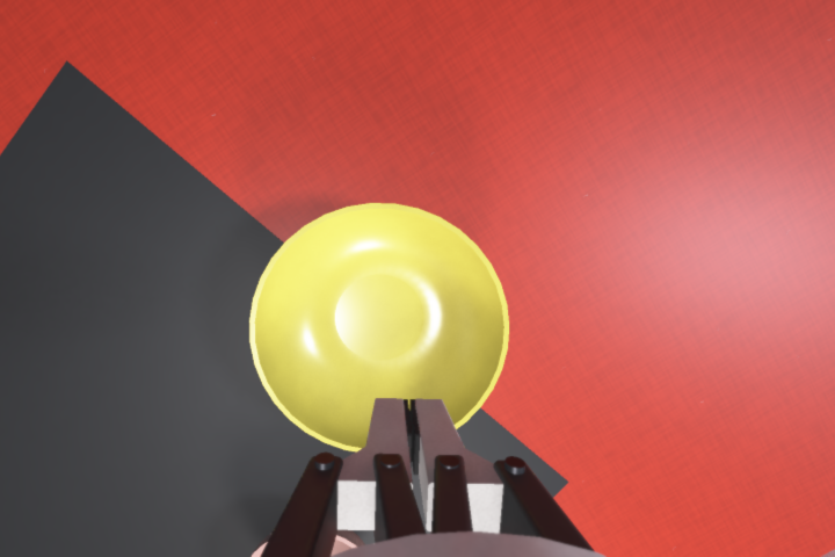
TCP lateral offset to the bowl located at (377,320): Left by 1.2 cm.
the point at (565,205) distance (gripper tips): 20.1 cm.
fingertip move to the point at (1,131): Left by 24.9 cm, then up by 11.4 cm, then forward by 14.9 cm.
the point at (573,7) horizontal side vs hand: Right.
